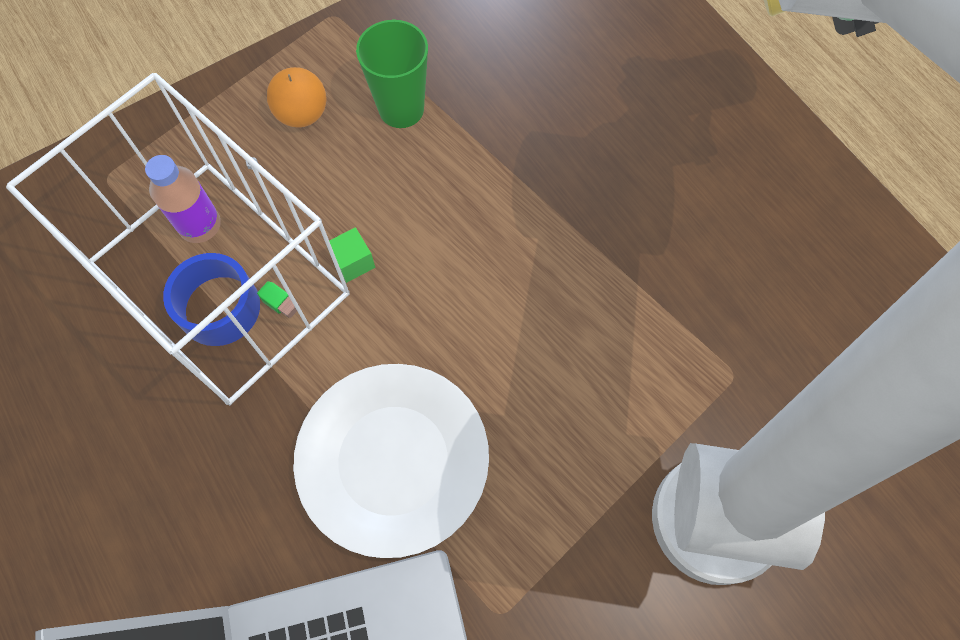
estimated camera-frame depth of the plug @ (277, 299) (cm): 89.3
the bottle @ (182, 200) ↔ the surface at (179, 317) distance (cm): 12.5
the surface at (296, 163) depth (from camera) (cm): 97.7
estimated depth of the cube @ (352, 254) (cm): 89.0
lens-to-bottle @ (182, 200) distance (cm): 85.7
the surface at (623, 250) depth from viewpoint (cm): 93.4
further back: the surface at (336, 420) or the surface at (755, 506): surface at (336, 420)
